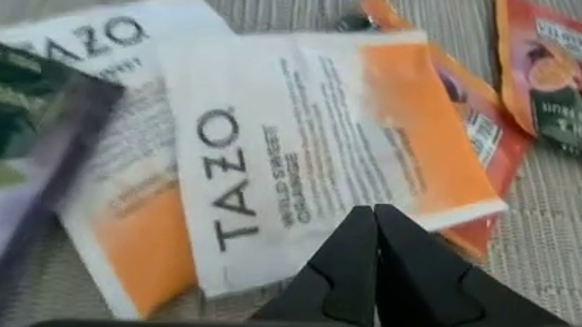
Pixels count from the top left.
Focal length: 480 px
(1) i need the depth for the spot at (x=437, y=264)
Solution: From where the picture was taken, the spot at (x=437, y=264) is about 0.073 metres away.
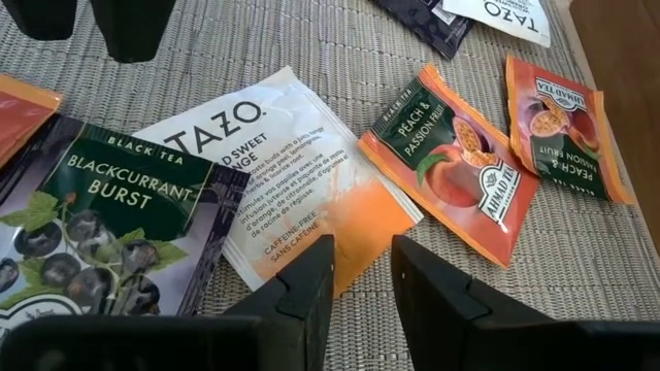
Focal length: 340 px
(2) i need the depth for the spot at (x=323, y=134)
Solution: From where the picture was taken, the spot at (x=323, y=134) is about 0.124 metres away.
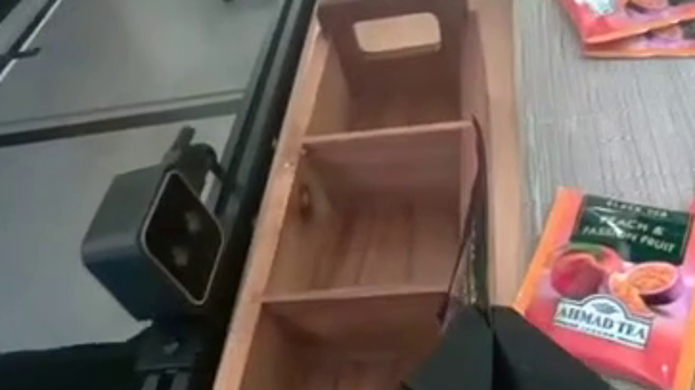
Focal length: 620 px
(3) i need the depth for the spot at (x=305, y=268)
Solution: From where the picture was taken, the spot at (x=305, y=268) is about 0.236 metres away.
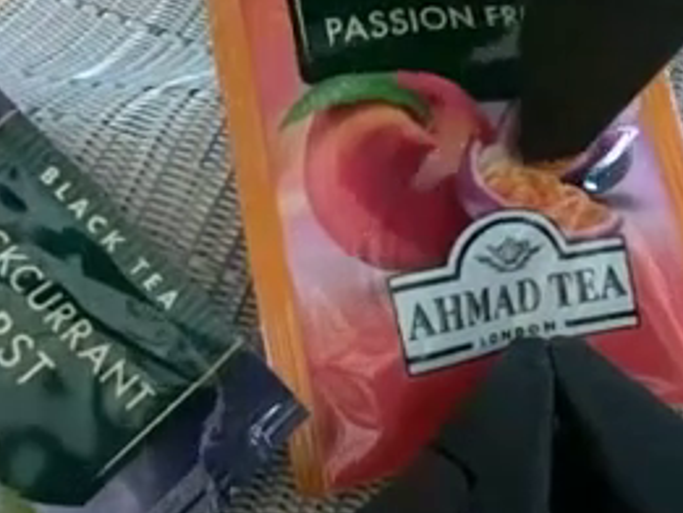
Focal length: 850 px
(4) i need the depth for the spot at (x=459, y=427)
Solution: From where the picture was taken, the spot at (x=459, y=427) is about 0.079 metres away.
